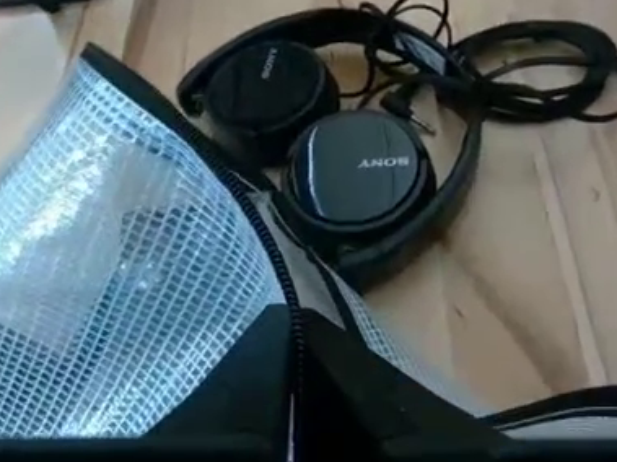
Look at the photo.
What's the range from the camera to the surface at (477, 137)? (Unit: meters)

0.240

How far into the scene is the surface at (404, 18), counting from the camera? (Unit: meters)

0.315

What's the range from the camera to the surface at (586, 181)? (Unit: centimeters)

24.6

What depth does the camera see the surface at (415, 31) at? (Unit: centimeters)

27.4

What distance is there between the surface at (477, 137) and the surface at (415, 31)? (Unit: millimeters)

72

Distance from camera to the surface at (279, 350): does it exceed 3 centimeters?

yes

